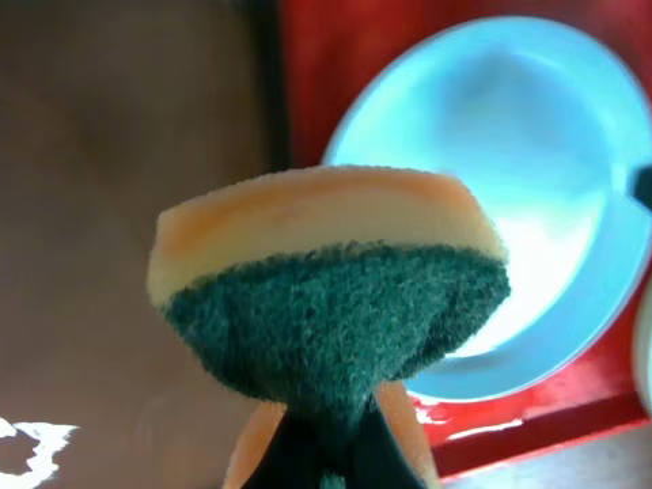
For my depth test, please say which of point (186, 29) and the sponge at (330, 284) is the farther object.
Farther: point (186, 29)

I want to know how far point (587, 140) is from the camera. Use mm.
It's about 225 mm away.

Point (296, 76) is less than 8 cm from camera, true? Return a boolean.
False

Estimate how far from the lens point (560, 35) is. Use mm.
Maybe 203 mm.

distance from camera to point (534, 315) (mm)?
249 mm.

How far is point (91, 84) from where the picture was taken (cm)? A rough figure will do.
17 cm from the camera.

